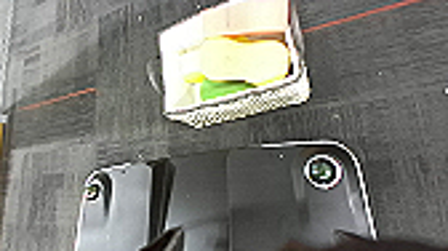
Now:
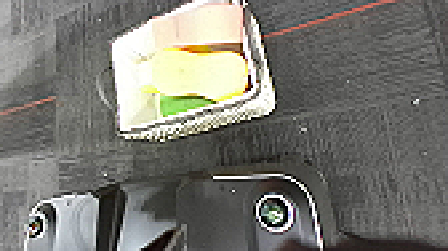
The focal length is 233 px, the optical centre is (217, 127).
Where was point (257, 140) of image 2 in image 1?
[291, 126]
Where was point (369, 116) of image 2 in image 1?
[401, 104]
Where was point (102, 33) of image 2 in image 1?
[142, 30]
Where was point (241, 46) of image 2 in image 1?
[284, 36]
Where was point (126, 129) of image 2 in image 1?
[172, 110]
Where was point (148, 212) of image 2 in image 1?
[196, 180]
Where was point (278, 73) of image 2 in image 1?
[313, 65]
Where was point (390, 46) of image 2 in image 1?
[422, 40]
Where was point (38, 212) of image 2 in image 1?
[94, 179]
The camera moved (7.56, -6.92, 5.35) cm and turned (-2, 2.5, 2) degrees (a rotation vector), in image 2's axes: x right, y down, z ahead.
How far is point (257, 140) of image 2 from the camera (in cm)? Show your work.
Match in image 1: (291, 126)
Lens distortion: small
Without the rotation = (291, 126) rotated by (2, -2.5, -2) degrees = (280, 116)
Disparity in y = 116 - 140 = -24 px
Pixels from centre = 116 - 127 = -11 px
Depth = (focal length × move down - pixels from centre × move ahead) / disparity = (233 × (-6.92) - (-11) × 5.35) / (-24) = (-1612.36 - (-58.85)) / (-24) = -1553.51 / (-24) = 64.7 cm
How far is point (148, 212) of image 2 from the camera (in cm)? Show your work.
Match in image 1: (196, 180)
Lens distortion: small
Without the rotation = (196, 180) rotated by (2, -2.5, -2) degrees = (188, 173)
Disparity in x = 188 - 148 = 40 px
Pixels from centre = 188 - 217 = -29 px
Depth = (focal length × move right - pixels from centre × move ahead) / disparity = (233 × 7.56 - (-29) × 5.35) / 40 = (1761.48 - (-155.15)) / 40 = 1916.63 / 40 = 47.9 cm
